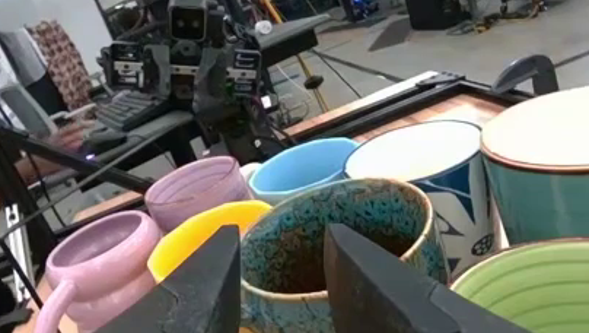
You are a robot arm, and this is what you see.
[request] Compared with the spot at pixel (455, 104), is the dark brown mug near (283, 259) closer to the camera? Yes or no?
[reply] Yes.
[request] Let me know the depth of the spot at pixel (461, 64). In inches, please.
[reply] 141.7 inches.
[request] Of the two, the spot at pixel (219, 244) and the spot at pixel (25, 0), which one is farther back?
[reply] The spot at pixel (25, 0).
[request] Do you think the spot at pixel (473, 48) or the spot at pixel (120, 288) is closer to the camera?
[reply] The spot at pixel (120, 288).
